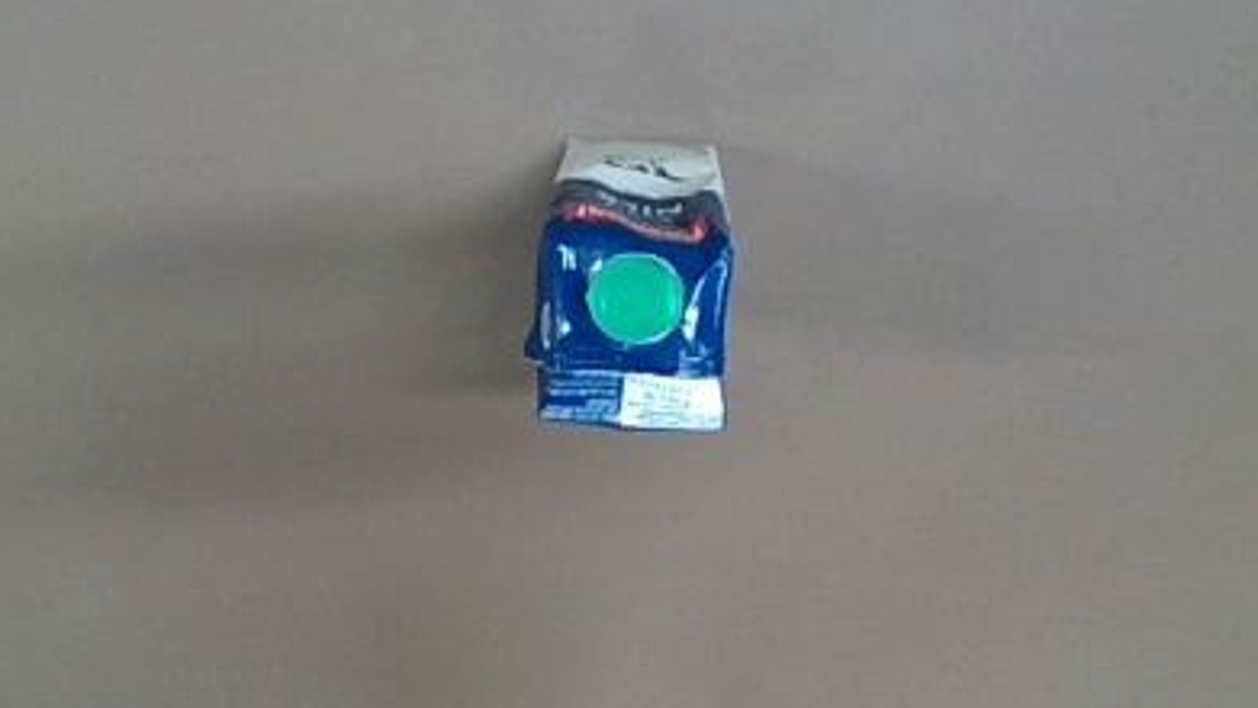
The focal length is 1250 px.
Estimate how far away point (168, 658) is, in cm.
70.5
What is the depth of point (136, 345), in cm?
66.0
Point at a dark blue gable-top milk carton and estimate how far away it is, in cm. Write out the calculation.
Pixel: (635, 255)
Edges: (539, 278), (726, 290)
Size in the image = √((726 - 539)² + (290 - 278)²) = 187 px
True size ≈ 6.7 cm
Depth = focal length · true size / size in the image = 1250 · 6.7 / 187 = 44.8 cm
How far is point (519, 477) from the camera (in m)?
0.677
